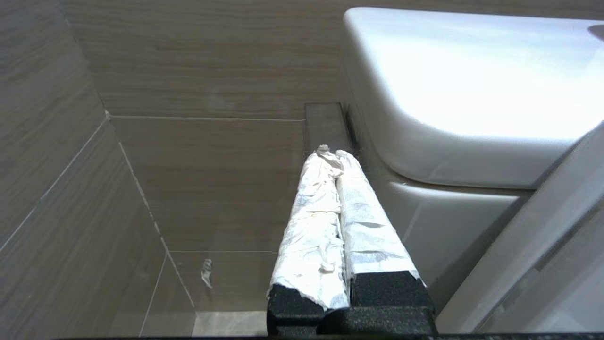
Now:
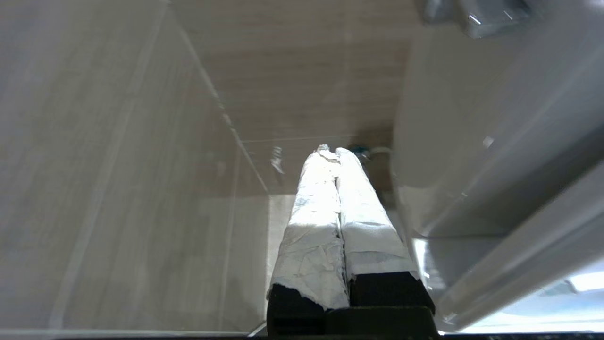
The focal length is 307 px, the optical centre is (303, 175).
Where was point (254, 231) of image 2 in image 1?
out of view
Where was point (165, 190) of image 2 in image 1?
[51, 309]
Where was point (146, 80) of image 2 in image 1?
[63, 188]
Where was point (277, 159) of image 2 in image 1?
[207, 272]
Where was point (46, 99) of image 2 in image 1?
out of view
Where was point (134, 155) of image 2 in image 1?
[17, 268]
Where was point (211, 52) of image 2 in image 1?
[147, 163]
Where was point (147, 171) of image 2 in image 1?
[31, 287]
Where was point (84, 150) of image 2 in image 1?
out of view
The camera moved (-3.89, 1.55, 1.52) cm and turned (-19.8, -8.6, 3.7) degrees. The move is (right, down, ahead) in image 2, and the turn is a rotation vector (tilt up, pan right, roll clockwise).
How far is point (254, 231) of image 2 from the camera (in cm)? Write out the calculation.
Same point in image 1: out of view, so can't triangulate
Depth by eye ≈ 74.3 cm
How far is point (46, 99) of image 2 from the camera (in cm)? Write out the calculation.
Same point in image 1: out of view, so can't triangulate
Depth by eye ≈ 20.7 cm
